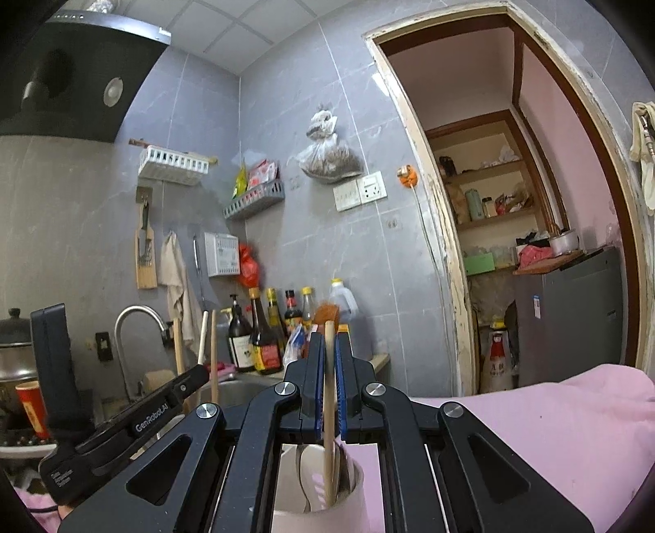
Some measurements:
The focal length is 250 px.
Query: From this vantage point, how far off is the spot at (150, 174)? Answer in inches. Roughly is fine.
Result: 25 in
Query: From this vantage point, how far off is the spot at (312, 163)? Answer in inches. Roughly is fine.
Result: 28 in
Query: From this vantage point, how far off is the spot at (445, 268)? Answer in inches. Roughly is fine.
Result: 24 in
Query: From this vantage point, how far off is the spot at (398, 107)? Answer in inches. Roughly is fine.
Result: 26 in
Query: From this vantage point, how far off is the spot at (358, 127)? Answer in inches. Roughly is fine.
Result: 29 in
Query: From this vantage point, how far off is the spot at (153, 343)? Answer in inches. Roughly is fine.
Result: 24 in
